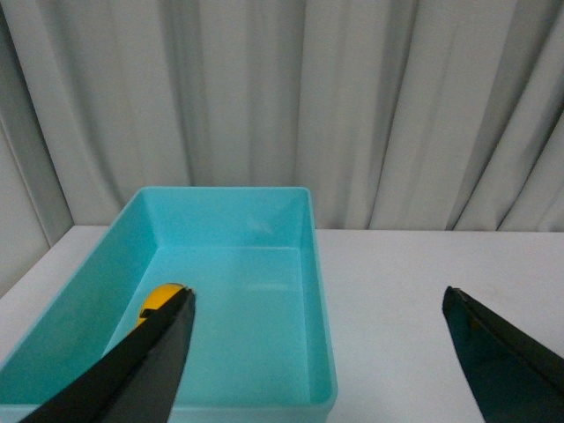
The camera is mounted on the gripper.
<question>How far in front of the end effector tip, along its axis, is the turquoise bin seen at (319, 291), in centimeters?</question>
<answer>approximately 16.0 centimeters</answer>
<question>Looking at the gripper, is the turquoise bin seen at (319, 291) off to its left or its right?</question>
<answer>right</answer>
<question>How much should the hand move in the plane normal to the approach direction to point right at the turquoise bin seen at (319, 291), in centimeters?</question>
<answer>right 2.5 centimeters / down 14.4 centimeters</answer>
